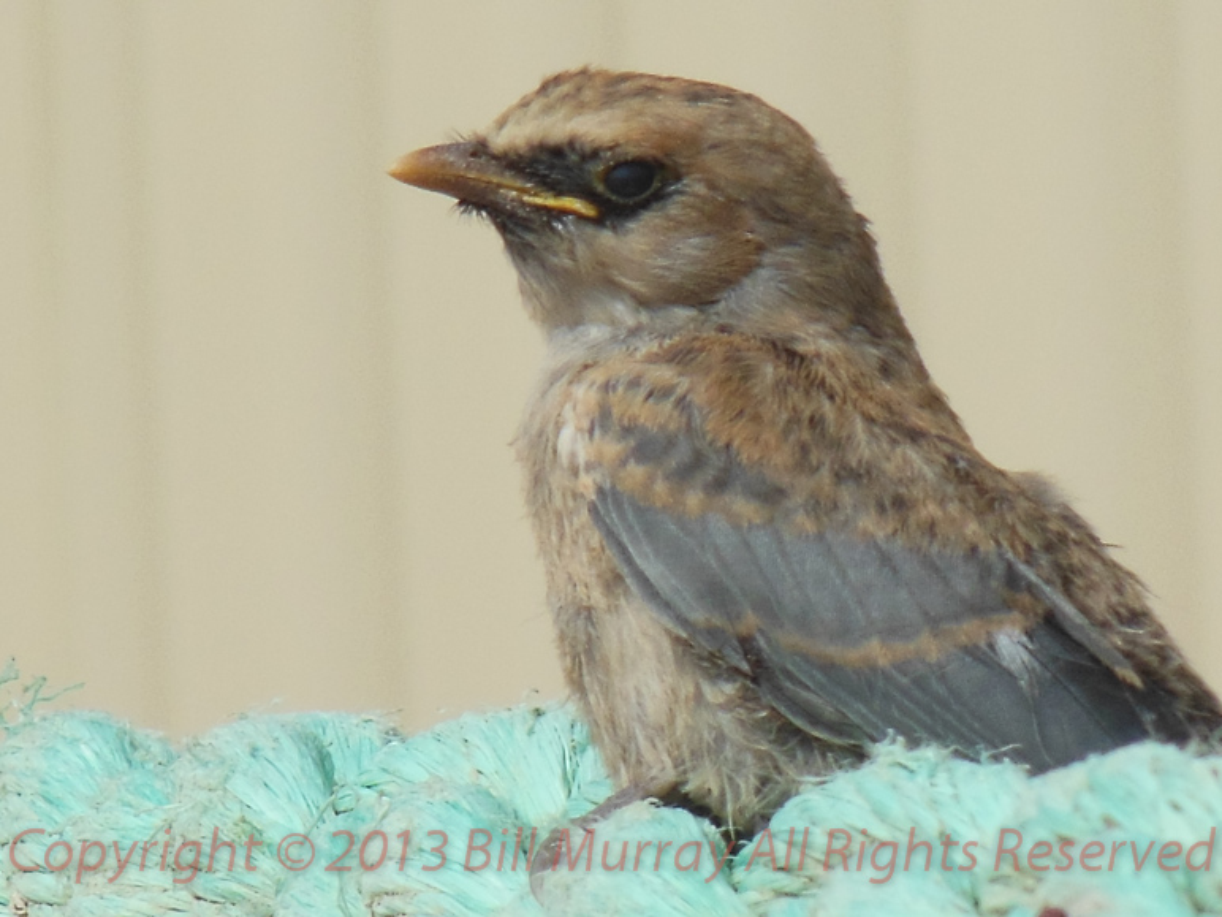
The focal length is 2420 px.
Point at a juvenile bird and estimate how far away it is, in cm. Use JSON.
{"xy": [777, 469], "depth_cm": 21.9}
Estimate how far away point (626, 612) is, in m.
0.216
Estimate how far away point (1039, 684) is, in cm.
21.0
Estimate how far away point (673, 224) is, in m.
0.240
